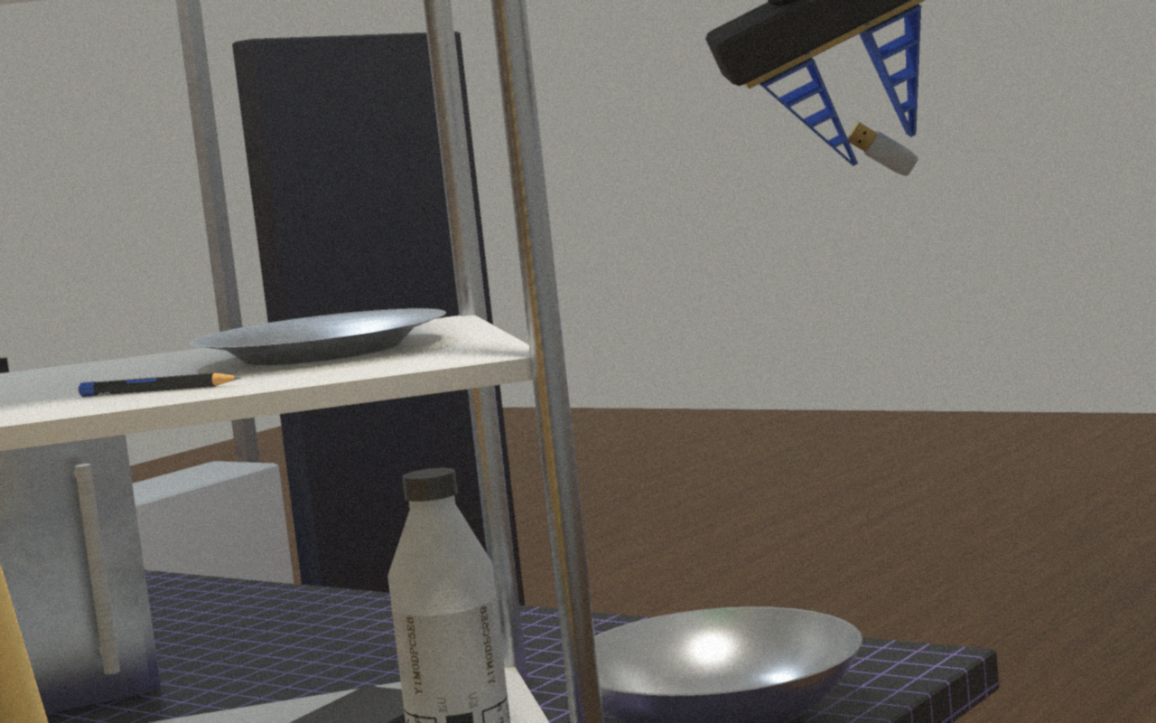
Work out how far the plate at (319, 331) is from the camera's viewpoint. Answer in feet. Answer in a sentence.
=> The plate at (319, 331) sits 3.9 feet from the camera.
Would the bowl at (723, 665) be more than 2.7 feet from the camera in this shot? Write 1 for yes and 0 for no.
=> 1
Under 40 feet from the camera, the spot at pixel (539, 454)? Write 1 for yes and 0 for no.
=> 1
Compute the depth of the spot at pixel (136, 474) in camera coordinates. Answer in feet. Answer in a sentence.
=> Seen from the camera, the spot at pixel (136, 474) lies at a depth of 20.6 feet.
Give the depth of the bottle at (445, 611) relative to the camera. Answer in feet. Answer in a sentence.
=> The depth of the bottle at (445, 611) is 3.4 feet.
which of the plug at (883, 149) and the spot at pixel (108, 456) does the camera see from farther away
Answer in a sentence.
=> Of the two, the plug at (883, 149) and the spot at pixel (108, 456), the farther is the spot at pixel (108, 456).
